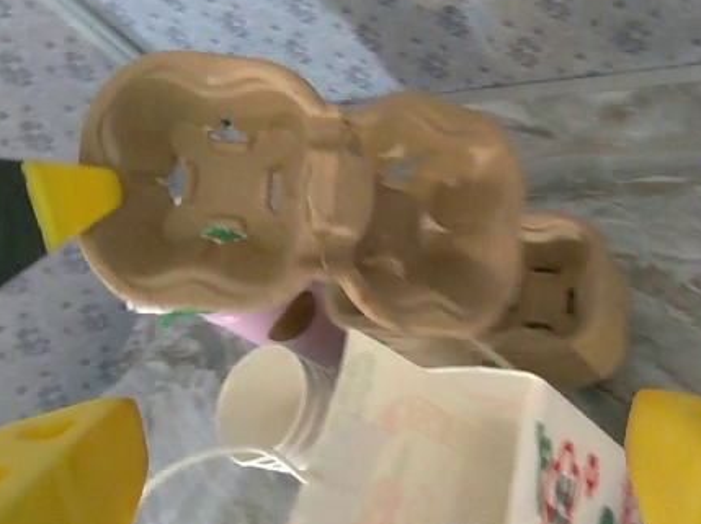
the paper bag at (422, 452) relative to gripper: right by 0.021 m; down by 0.191 m; forward by 0.166 m
